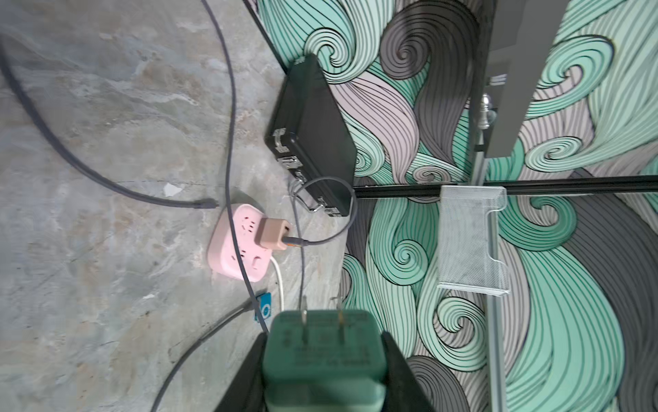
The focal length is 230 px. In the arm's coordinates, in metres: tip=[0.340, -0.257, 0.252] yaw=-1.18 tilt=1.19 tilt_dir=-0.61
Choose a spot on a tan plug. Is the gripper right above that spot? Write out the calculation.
Tan plug: at (272, 233)
Spot straight below the gripper: (74, 281)
Gap right in the image ≈ 0.184 m
Gap up in the image ≈ 0.032 m
Image right, in the arm's axes = (cos(yaw), sin(yaw)) = (cos(-1.18), sin(-1.18)) = (0.381, -0.925)
Image up, in the arm's axes = (-sin(yaw), cos(yaw)) = (0.925, 0.381)
Move = gap right × image right + gap up × image up = 0.184 × (0.381, -0.925) + 0.032 × (0.925, 0.381) = (0.100, -0.158) m
New position = tip + move = (0.340, -0.257) + (0.100, -0.158) = (0.440, -0.415) m
Length of the move = √(0.100² + (-0.158)²) = 0.187 m
Lined up (within 0.02 m)? 0.187 ≥ 0.02, so no
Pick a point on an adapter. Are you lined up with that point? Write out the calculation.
Adapter: at (324, 356)
Spot straight below the gripper: (74, 281)
Gap right in the image ≈ -0.021 m (measured in the arm's xy plane; from this camera angle, the point appears right of the landing spot)
Gap up in the image ≈ 0.006 m (measured in the arm's xy plane; from this camera angle, the point appears below the landing spot)
Image right, in the arm's axes = (cos(yaw), sin(yaw)) = (cos(-1.18), sin(-1.18)) = (0.381, -0.925)
Image up, in the arm's axes = (-sin(yaw), cos(yaw)) = (0.925, 0.381)
Move = gap right × image right + gap up × image up = -0.021 × (0.381, -0.925) + 0.006 × (0.925, 0.381) = (-0.002, 0.022) m
New position = tip + move = (0.340, -0.257) + (-0.002, 0.022) = (0.338, -0.235) m
Length of the move = √((-0.002)² + 0.022²) = 0.022 m
Lined up (within 0.02 m)? 0.022 ≥ 0.02, so no
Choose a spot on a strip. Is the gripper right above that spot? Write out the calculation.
Strip: at (223, 252)
Spot straight below the gripper: (74, 281)
Gap right in the image ≈ 0.128 m
Gap up in the image ≈ 0.011 m
Image right, in the arm's axes = (cos(yaw), sin(yaw)) = (cos(-1.18), sin(-1.18)) = (0.381, -0.925)
Image up, in the arm's axes = (-sin(yaw), cos(yaw)) = (0.925, 0.381)
Move = gap right × image right + gap up × image up = 0.128 × (0.381, -0.925) + 0.011 × (0.925, 0.381) = (0.059, -0.114) m
New position = tip + move = (0.340, -0.257) + (0.059, -0.114) = (0.399, -0.371) m
Length of the move = √(0.059² + (-0.114)²) = 0.128 m
Lined up (within 0.02 m)? 0.128 ≥ 0.02, so no
